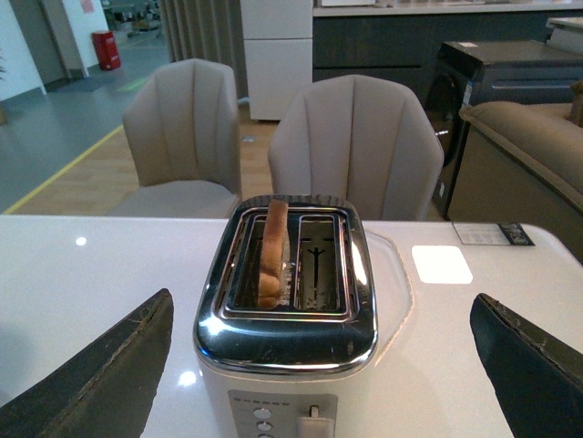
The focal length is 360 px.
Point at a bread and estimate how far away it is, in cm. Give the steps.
Pixel: (271, 250)
Endpoints: (260, 252), (284, 255)
Size in pixels = sqrt((284 - 260)**2 + (255 - 252)**2) = 24 px
True size ~ 2.1 cm
Depth = focal length * true size / size in pixels = 360 * 2.1 / 24 = 31.5 cm
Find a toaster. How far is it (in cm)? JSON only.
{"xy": [288, 342], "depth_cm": 27.5}
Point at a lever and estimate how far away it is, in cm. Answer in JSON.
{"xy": [311, 417], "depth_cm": 28.9}
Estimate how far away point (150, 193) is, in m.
1.43
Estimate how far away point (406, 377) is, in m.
0.46
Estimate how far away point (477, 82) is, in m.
1.71
